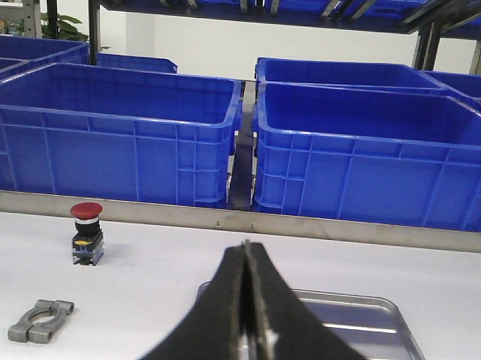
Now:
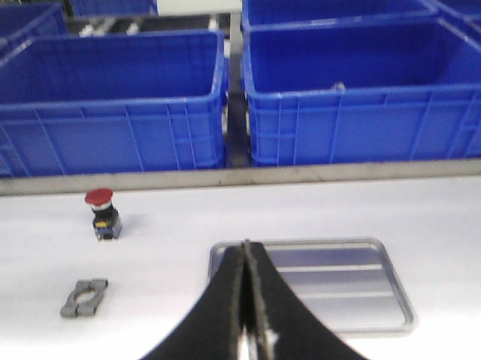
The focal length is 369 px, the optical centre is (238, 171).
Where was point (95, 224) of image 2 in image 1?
[75, 242]
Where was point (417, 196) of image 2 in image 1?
[431, 264]
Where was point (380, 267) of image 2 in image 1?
[395, 331]
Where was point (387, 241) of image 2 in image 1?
[400, 305]
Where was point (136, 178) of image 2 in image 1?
[129, 206]
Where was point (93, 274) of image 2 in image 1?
[59, 296]
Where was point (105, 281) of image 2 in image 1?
[71, 305]
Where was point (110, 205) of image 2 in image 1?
[96, 221]
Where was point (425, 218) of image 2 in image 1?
[441, 288]
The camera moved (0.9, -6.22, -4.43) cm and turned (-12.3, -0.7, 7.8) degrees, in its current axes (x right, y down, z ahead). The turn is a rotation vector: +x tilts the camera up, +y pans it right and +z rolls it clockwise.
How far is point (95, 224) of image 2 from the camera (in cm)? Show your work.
Same point in image 1: (75, 242)
Lens distortion: small
With the camera's turn undone = (75, 242) rotated by (12.3, 0.7, -7.8) degrees = (90, 182)
Disparity in y = 182 - 224 = -42 px
Pixels from centre = 182 - 171 = 11 px
Depth = (focal length * move down - pixels from centre * move ahead) / disparity = (369 * (-6.22) - 11 * (-4.43)) / (-42) = (-2295.18 - (-48.73)) / (-42) = -2246.45 / (-42) = 53.5 cm
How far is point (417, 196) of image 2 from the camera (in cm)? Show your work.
Same point in image 1: (431, 264)
Lens distortion: small
With the camera's turn undone = (431, 264) rotated by (12.3, 0.7, -7.8) degrees = (438, 157)
Disparity in y = 157 - 196 = -39 px
Pixels from centre = 157 - 171 = -14 px
Depth = (focal length * move down - pixels from centre * move ahead) / disparity = (369 * (-6.22) - (-14) * (-4.43)) / (-39) = (-2295.18 - 62.02) / (-39) = -2357.2 / (-39) = 60.4 cm
